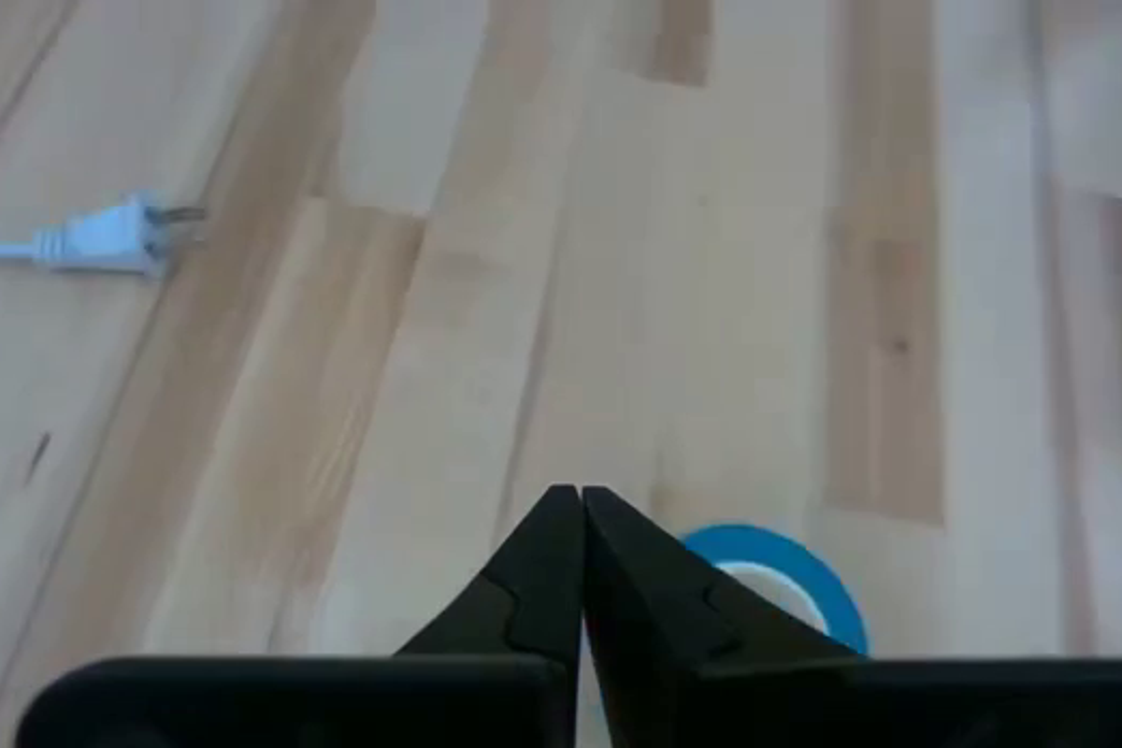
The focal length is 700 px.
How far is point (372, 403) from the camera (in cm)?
21.5
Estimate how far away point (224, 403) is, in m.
0.21
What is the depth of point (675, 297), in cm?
23.3
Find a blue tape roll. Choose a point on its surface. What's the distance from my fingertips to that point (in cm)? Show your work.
Where the fingertips would meet: pixel (582, 516), depth ≈ 11.0 cm
Blue tape roll: pixel (731, 544), depth ≈ 18.1 cm
Ahead = object depth − fingertip depth = 18.1 − 11.0 = 7.1 cm
Right of the fingertips ≈ 4.6 cm
Down from the fingertips ≈ 2.0 cm
Distance = √(ahead² + right² + down²) = √(7.1² + 4.6² + 2.0²) = 8.7 cm
